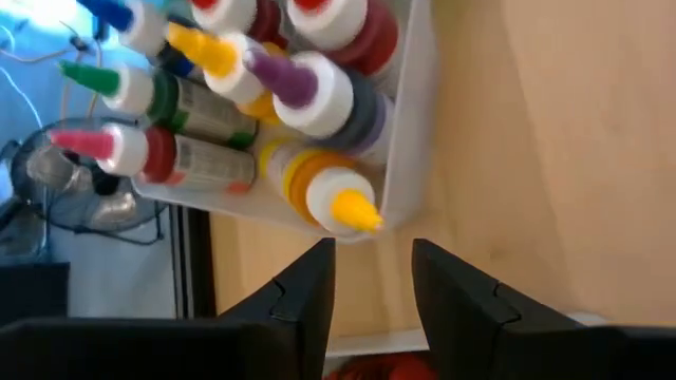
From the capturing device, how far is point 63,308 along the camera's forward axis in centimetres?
209.0

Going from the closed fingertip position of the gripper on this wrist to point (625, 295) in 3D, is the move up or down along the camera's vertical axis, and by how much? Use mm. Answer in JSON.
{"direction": "down", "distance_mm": 25}

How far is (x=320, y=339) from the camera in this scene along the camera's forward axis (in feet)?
0.261

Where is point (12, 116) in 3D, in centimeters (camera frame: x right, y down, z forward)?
(-283.0, -66.2, 291.5)

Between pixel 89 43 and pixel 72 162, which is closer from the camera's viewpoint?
pixel 72 162

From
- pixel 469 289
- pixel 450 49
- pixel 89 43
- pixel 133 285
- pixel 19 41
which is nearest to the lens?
pixel 469 289

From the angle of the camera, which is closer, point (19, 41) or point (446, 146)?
point (446, 146)

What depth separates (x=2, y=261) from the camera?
2.261 metres

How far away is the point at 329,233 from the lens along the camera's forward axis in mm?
166

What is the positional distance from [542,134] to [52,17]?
366.5cm

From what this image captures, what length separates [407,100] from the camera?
146 millimetres

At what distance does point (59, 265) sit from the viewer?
215.2 centimetres

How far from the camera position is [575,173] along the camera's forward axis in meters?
0.159

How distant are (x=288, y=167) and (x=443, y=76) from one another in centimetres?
10.3

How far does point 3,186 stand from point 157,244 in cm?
151.6

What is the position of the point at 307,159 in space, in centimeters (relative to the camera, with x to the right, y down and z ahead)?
(-1.6, -1.6, 16.2)

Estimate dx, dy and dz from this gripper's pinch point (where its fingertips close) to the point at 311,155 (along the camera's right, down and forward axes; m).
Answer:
(-0.024, -0.037, 0.053)

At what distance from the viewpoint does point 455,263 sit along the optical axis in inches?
3.34

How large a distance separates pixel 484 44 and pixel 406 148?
0.278ft

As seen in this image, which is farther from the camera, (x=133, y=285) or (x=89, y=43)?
(x=89, y=43)

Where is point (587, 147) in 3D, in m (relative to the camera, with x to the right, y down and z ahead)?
(0.115, -0.022, 0.157)

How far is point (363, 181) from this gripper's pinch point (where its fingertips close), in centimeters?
4.3

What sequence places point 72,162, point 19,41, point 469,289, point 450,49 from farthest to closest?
1. point 19,41
2. point 72,162
3. point 450,49
4. point 469,289

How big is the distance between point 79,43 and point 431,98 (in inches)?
120.71

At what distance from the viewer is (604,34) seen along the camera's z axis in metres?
0.158

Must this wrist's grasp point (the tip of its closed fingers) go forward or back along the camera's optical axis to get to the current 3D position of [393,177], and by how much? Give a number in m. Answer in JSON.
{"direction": "forward", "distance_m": 0.032}

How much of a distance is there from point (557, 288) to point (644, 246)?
0.127ft
